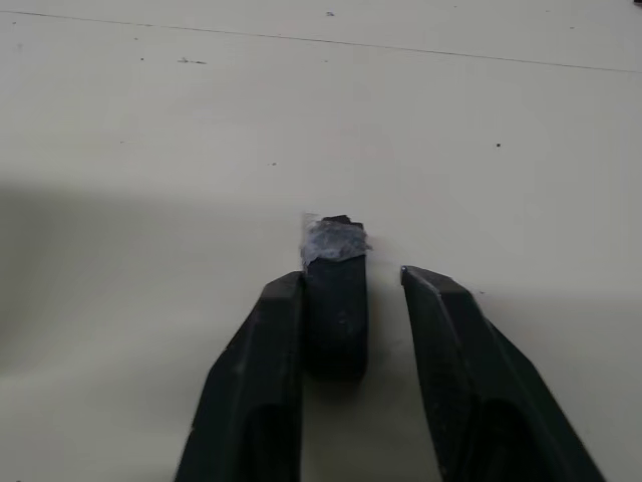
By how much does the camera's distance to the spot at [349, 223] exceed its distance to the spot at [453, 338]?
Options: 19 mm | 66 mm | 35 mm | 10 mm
35 mm
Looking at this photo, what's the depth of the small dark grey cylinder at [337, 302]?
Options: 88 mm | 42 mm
88 mm
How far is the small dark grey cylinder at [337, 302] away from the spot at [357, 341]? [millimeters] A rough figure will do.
9 mm
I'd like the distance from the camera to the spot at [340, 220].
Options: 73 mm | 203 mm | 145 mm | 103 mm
103 mm
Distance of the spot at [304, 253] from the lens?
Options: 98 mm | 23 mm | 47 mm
98 mm
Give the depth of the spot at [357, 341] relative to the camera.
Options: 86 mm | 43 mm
86 mm
